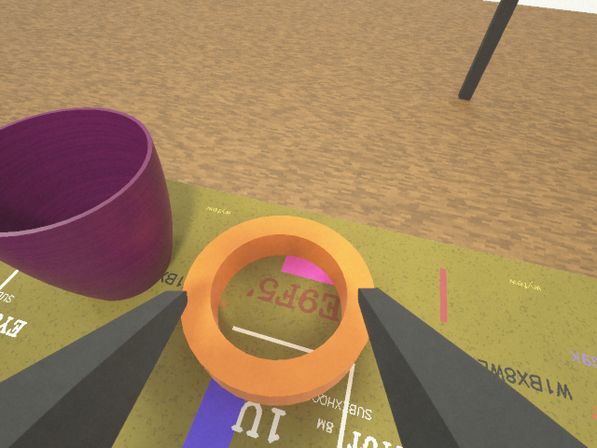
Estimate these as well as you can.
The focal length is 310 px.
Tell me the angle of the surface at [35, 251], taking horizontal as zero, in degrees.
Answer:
88
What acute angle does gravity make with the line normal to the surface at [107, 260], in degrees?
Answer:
83
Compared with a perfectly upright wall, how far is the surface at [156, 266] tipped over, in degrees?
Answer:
15
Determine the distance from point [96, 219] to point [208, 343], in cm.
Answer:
8
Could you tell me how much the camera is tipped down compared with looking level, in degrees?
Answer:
51
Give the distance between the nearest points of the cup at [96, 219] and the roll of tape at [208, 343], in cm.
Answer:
2
